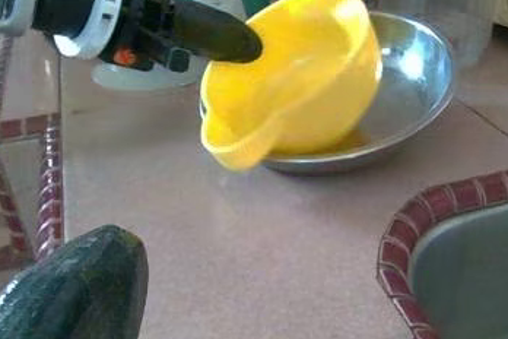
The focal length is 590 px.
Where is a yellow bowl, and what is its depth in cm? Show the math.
Location: (291, 103)
Opposite edges: (204, 146), (370, 24)
Apparent span = sqrt((370 - 204)**2 + (146 - 24)**2) = 206 px
Physical span ~ 11.7 cm
Depth = focal length * physical span / apparent span = 590 * 11.7 / 206 = 33.5 cm
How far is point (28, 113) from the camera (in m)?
0.45
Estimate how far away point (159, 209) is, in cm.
33.3
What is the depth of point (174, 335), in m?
0.26
